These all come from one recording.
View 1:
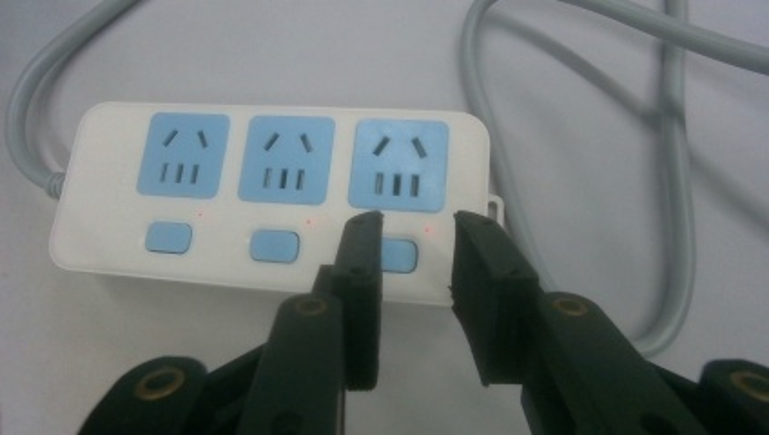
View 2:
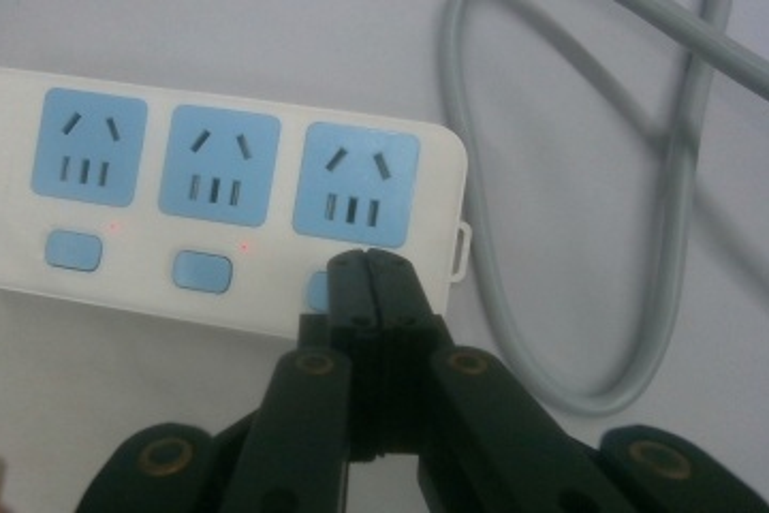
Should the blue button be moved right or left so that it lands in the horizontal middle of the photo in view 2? right
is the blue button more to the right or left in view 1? left
